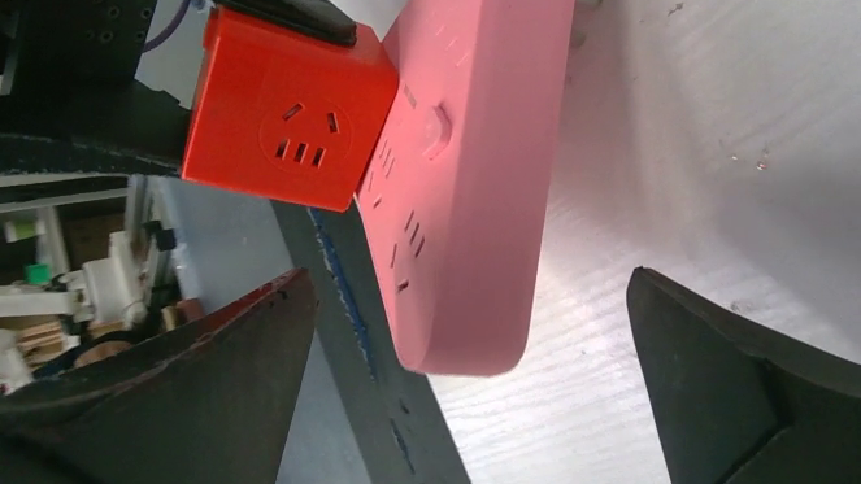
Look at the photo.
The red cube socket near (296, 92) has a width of 2.3in.
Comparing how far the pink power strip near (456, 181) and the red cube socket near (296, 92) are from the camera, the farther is the red cube socket.
